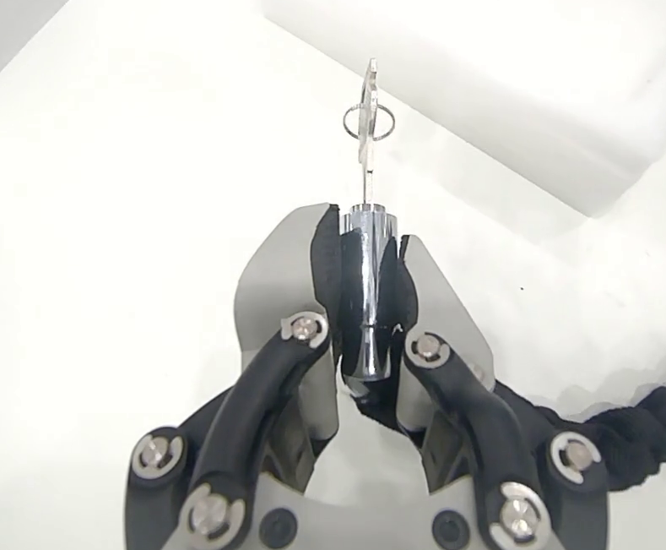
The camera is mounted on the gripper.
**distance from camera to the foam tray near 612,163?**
Around 13.2 cm.

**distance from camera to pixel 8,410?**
Around 18.1 cm.

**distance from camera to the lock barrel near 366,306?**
Around 11.0 cm.

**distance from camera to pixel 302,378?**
Around 8.7 cm.

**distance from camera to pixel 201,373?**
Around 17.1 cm.

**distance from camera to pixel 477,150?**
Around 17.4 cm.

